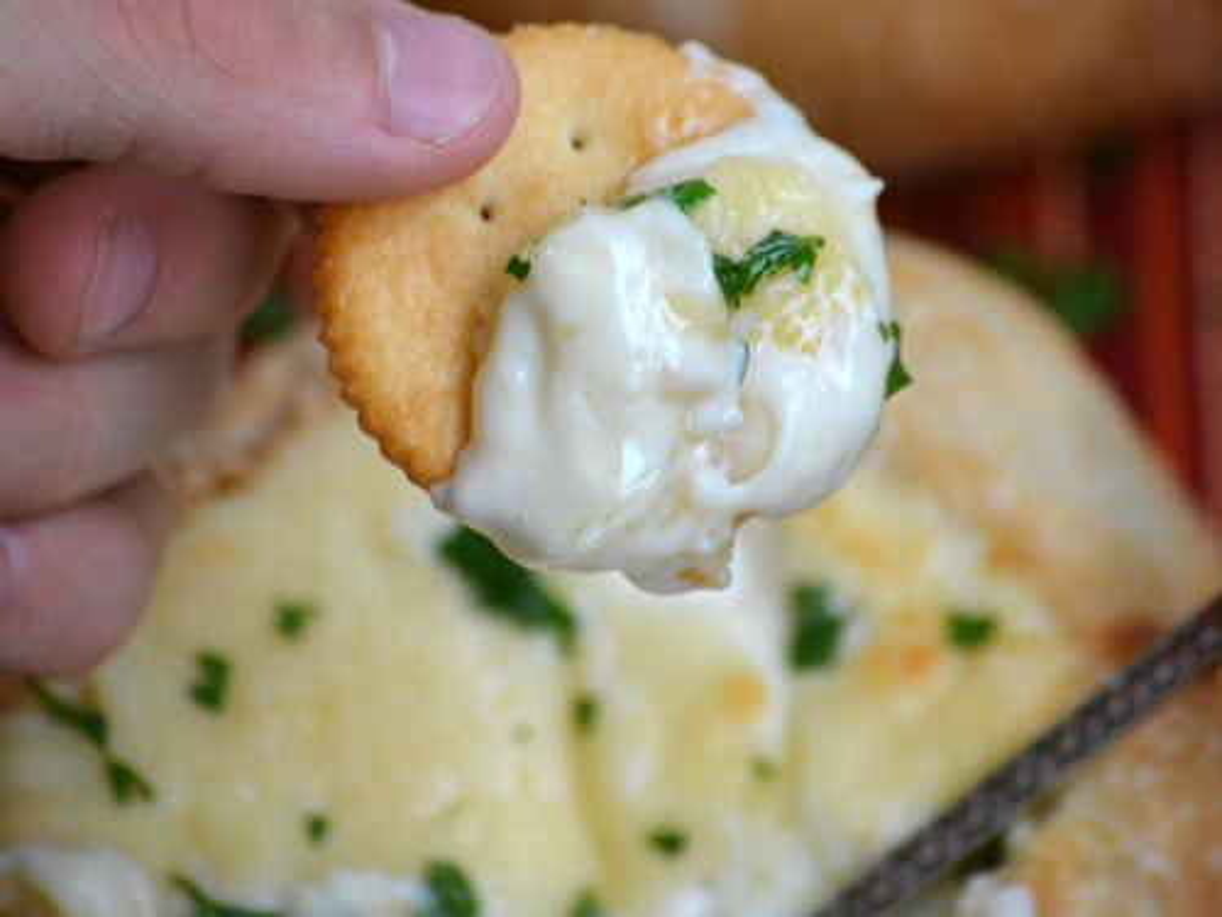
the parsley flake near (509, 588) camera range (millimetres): 198
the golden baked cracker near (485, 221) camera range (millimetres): 146
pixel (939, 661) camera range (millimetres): 194
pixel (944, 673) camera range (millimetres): 193
